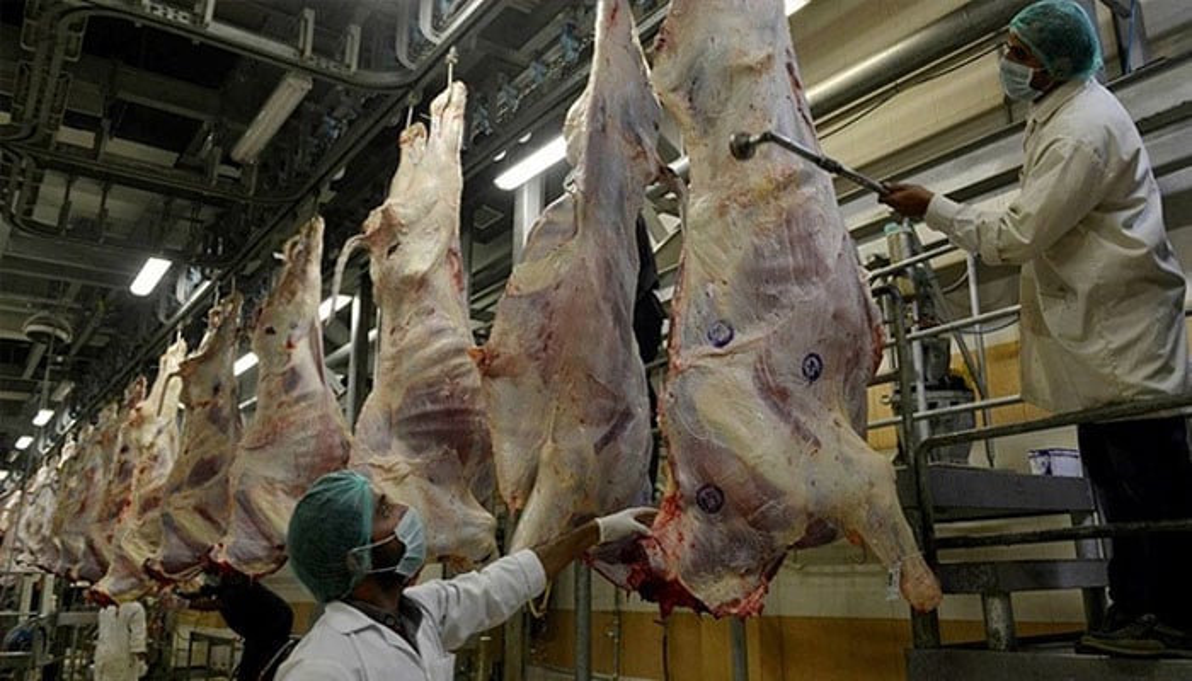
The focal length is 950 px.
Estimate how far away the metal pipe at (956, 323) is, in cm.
316.6
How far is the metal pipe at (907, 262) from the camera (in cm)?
303.5
